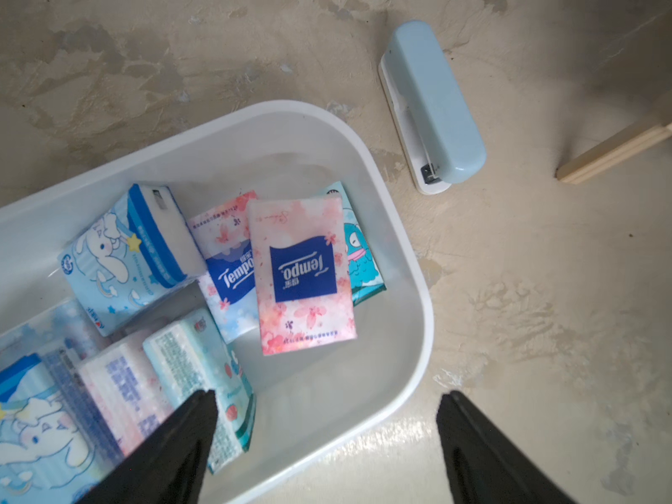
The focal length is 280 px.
Q: What's the camera's distance to the tissue packet at <193, 359> in cm?
A: Approximately 14 cm.
Q: What's the camera's distance to the smooth plastic storage box in cm?
A: Approximately 16 cm.
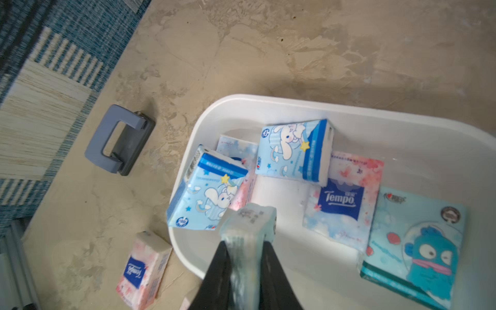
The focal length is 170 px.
Q: What's the camera's distance to the rabbit packet at <295, 147> in cm?
A: Approximately 17 cm.
Q: What's the camera's distance to the white storage box in cm?
A: Approximately 14 cm.
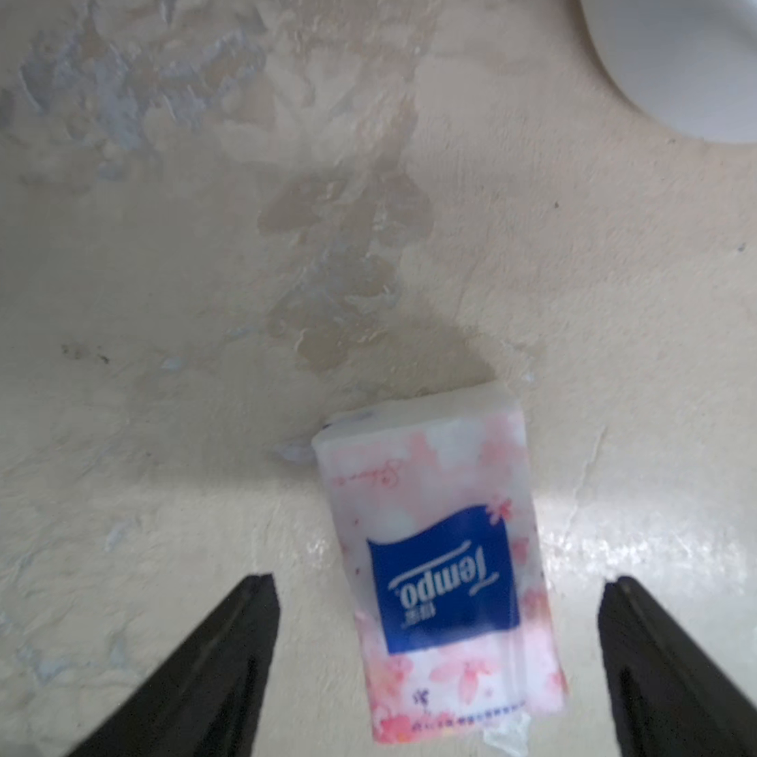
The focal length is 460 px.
Q: What's the camera's distance to the tissue packet at <420, 463> in cm?
A: Approximately 10 cm.
Q: What's the camera's distance to the blue label at <443, 574> in cm?
A: Approximately 10 cm.
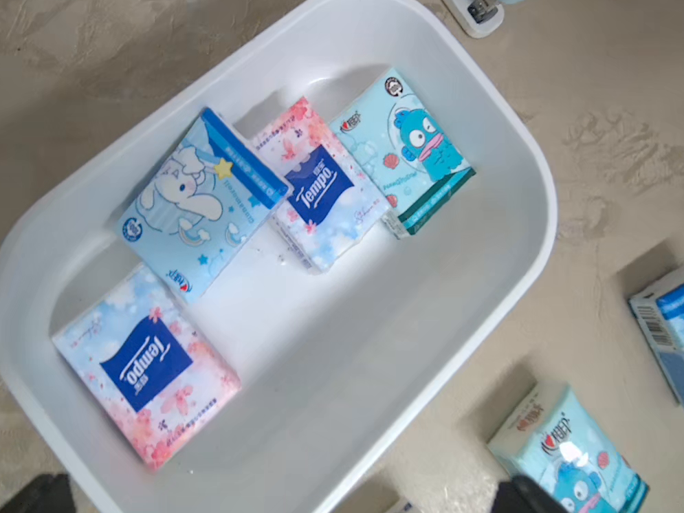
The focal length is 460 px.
Q: What's the camera's distance to the white storage box at <342, 346> in cm?
A: Approximately 26 cm.
